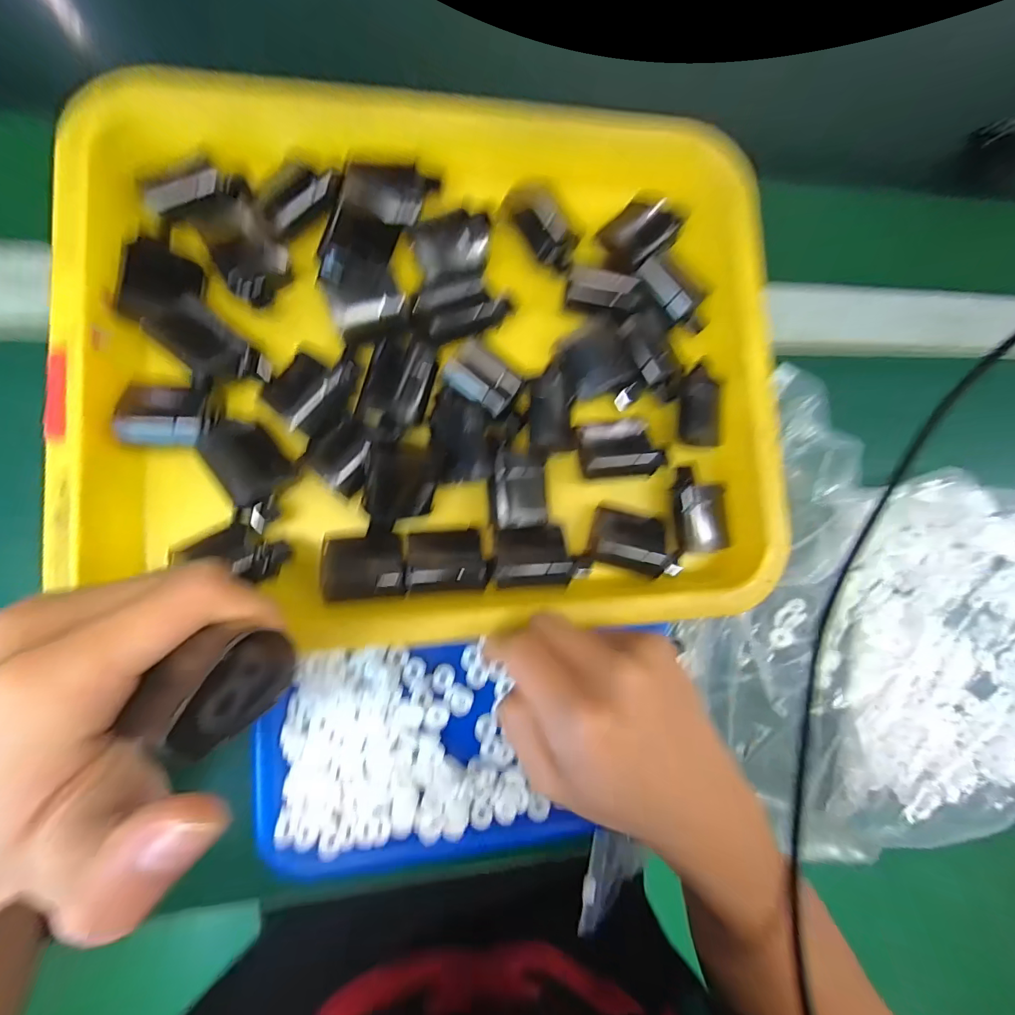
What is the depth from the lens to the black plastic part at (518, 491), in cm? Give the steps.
Edge pixels: (518, 453), (518, 529)
True span across the line of sight ≈ 4.3 cm
Apparent span = 529 − 453 = 76 px
Focal length ≈ 440 px
Depth = focal length × true span / apparent span = 440 × 4.3 / 76 = 24.9 cm
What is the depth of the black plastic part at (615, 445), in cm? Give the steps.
Edge pixels: (578, 455), (664, 450)
True span across the line of sight ≈ 5.2 cm
Apparent span = √((664 − 578)² + (455 − 450)²) = 86 px
Depth = focal length × true span / apparent span = 440 × 5.2 / 86 = 26.6 cm
